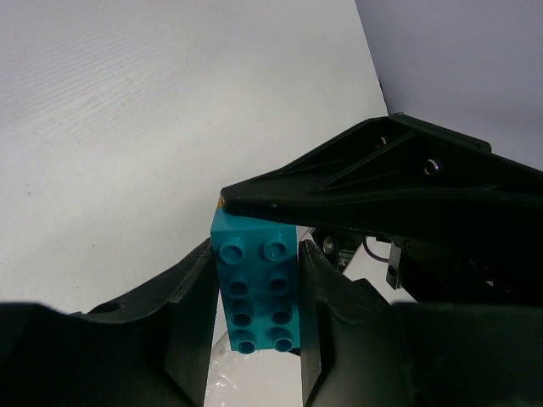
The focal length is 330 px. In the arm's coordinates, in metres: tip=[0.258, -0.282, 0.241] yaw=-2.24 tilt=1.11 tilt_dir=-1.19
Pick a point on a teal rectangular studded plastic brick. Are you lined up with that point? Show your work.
Teal rectangular studded plastic brick: at (255, 250)
Going straight down, the gripper lands at: (94, 227)
Offset right in the picture ≈ -0.019 m, ignoring height (the point only appears right of the landing spot because of the viewpoint)
Offset up in the picture ≈ 0.002 m
Picture right, in the arm's axes = (cos(yaw), sin(yaw)) = (cos(-2.24), sin(-2.24)) = (-0.620, -0.784)
Picture up, in the arm's axes = (-sin(yaw), cos(yaw)) = (0.784, -0.620)
Move = offset right · picture right + offset up · picture up = -0.019 · (-0.620, -0.784) + 0.002 · (0.784, -0.620) = (0.013, 0.014) m
New position = tip + move = (0.258, -0.282) + (0.013, 0.014) = (0.271, -0.268) m
Length of the move = √(0.013² + 0.014²) = 0.019 m
Lined up (within 0.02 m)? 0.019 < 0.02, so yes
